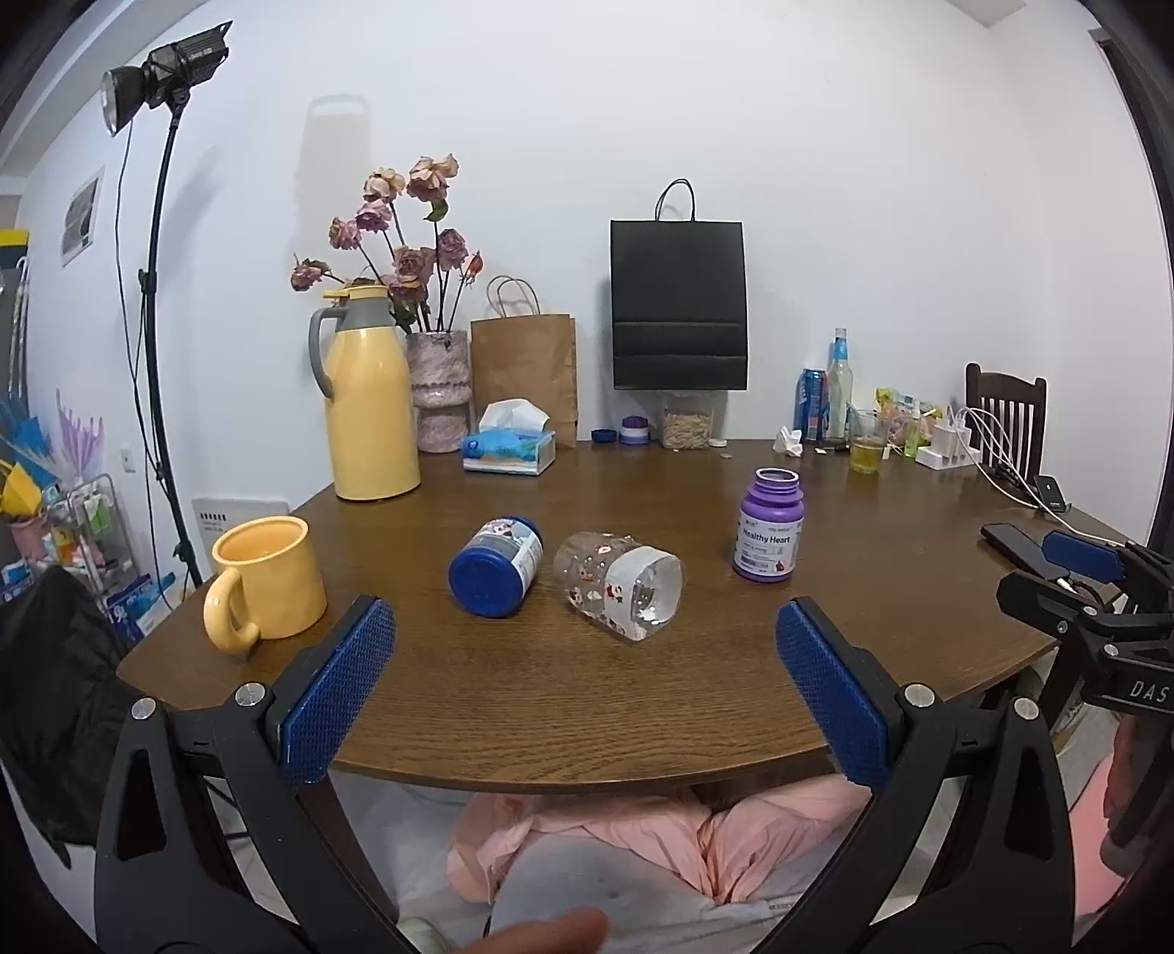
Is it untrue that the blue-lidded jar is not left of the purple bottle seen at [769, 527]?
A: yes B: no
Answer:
A: yes
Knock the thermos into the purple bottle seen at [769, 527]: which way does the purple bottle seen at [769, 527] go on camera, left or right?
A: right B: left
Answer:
A: right
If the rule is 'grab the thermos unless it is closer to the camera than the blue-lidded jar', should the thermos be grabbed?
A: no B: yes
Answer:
B: yes
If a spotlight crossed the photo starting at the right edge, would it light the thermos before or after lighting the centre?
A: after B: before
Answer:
A: after
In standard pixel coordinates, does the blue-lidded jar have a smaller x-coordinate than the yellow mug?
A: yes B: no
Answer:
B: no
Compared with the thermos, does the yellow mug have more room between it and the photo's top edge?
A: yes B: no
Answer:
A: yes
